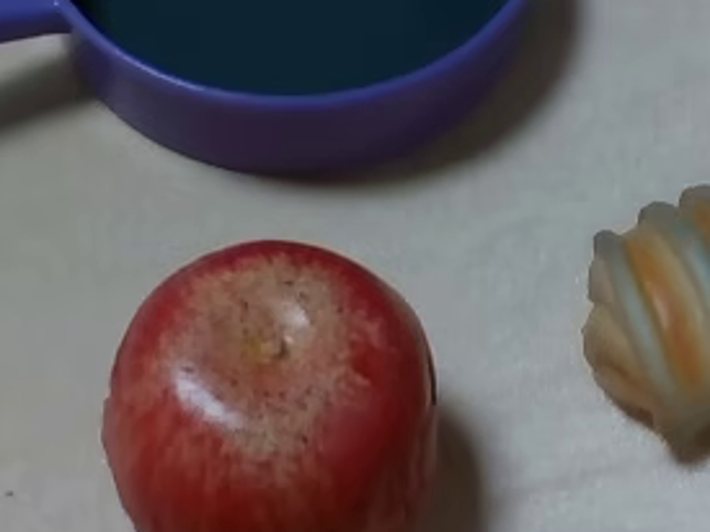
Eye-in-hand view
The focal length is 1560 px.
**Could you tell me how far apart the red apple seen at (274, 417) and the spot at pixel (280, 409) really are in cm?**
0.2 cm

**Which is closer to the camera if you compare the spot at pixel (99, 386) and the red apple seen at (274, 417)?
a) the red apple seen at (274, 417) b) the spot at pixel (99, 386)**
a)

**Who's farther from the camera here, the spot at pixel (339, 306) or the spot at pixel (197, 171)?
a) the spot at pixel (197, 171) b) the spot at pixel (339, 306)**
a)

**Next: the spot at pixel (280, 409) or the spot at pixel (6, 156), which is closer to the camera?
a) the spot at pixel (280, 409) b) the spot at pixel (6, 156)**
a)

**The spot at pixel (290, 45) is how far from the camera?
a) 23.4 cm b) 12.3 cm c) 44.3 cm**
c)

**Range to the spot at pixel (117, 225)?
a) 67.2 cm b) 41.6 cm**
b)

